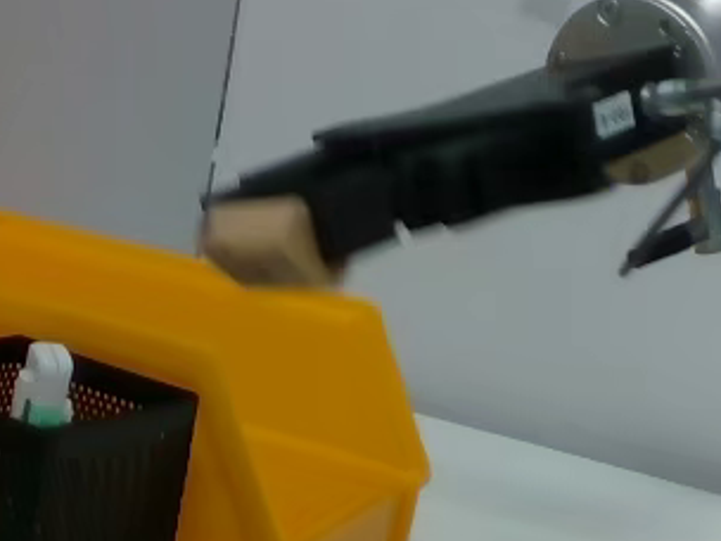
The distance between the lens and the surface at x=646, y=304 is 88.2 centimeters.
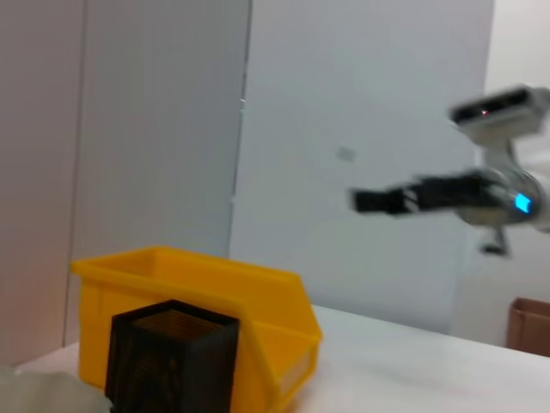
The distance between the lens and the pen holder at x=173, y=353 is 36.5 centimeters.
